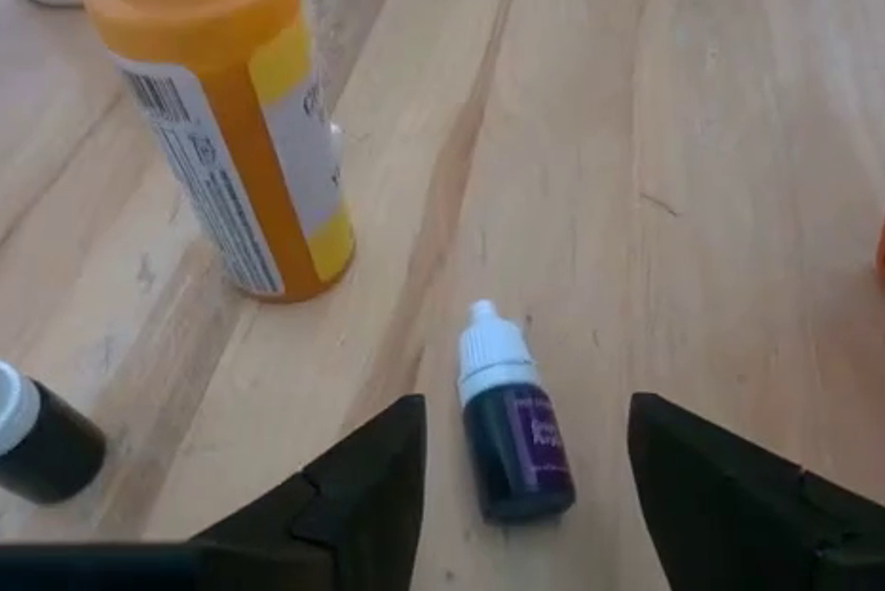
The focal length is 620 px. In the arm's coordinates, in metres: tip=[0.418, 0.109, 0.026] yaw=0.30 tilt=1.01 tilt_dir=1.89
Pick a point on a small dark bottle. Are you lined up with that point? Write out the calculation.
Small dark bottle: pixel (513, 441)
Where the gripper would land if it went straight down: (523, 449)
Offset right in the picture ≈ -0.002 m
Offset up in the picture ≈ 0.002 m
Picture right, in the arm's axes = (cos(yaw), sin(yaw)) = (cos(0.30), sin(0.30)) = (0.955, 0.296)
Picture up, in the arm's axes = (-sin(yaw), cos(yaw)) = (-0.296, 0.955)
Move = offset right × picture right + offset up × picture up = -0.002 × (0.955, 0.296) + 0.002 × (-0.296, 0.955) = (-0.003, 0.001) m
Goal = tip + move = (0.418, 0.109) + (-0.003, 0.001) = (0.415, 0.110) m
Length of the move = √((-0.003)² + 0.001²) = 0.003 m
Lined up (within 0.02 m)? 0.003 < 0.02, so yes
